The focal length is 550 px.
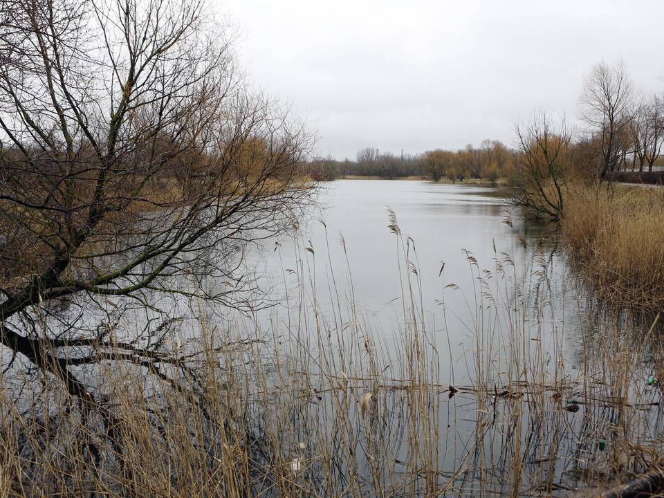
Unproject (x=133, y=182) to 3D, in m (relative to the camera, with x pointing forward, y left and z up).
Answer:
(5.74, 2.09, 0.69)

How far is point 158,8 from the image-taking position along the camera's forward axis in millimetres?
6298

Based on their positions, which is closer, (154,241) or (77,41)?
(77,41)

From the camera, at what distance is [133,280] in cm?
841

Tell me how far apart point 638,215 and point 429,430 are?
7147 millimetres

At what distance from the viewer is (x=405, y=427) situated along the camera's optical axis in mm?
3868

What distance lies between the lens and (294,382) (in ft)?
12.2

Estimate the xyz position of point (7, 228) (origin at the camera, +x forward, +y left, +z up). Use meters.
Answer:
(4.27, 2.54, 0.16)

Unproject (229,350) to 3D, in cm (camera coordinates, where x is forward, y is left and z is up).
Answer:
(361, 68, -67)

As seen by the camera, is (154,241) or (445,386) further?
(154,241)

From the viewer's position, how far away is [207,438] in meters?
3.57

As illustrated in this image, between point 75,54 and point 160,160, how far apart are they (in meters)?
1.19

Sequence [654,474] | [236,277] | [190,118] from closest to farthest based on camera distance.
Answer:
1. [654,474]
2. [190,118]
3. [236,277]

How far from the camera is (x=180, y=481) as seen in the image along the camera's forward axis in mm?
2583

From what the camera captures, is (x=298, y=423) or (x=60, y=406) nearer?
(x=60, y=406)

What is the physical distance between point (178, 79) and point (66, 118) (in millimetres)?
1293

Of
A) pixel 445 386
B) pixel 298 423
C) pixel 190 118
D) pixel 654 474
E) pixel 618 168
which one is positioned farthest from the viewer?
pixel 618 168

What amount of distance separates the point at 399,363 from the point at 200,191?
319 cm

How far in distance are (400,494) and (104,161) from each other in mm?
2899

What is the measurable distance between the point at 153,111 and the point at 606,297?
5.76 meters

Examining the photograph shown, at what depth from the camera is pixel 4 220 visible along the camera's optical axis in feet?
13.7

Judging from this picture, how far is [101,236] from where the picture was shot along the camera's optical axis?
656 cm

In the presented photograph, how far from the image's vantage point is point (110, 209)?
5360 mm
